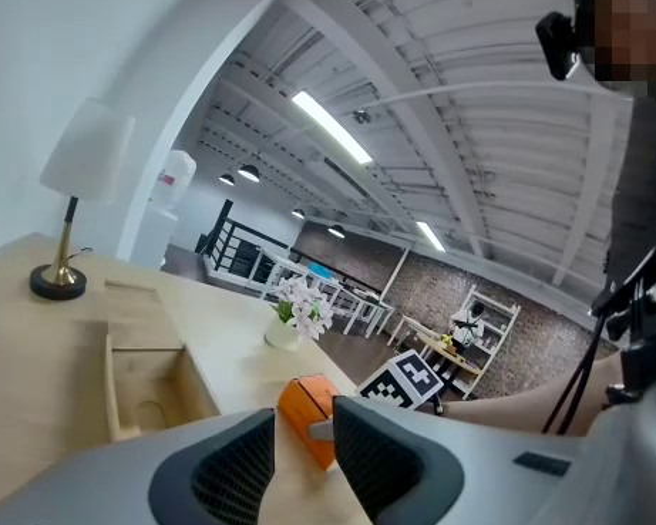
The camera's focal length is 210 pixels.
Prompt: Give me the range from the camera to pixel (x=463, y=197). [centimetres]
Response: 266.7

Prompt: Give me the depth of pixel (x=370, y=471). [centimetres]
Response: 6.5

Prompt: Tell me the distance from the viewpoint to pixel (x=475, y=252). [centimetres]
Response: 385.9

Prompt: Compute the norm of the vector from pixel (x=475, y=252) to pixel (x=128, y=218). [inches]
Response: 192.8

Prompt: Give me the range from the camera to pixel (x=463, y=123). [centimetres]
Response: 189.4

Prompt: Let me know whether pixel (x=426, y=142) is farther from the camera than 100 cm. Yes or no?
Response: Yes.

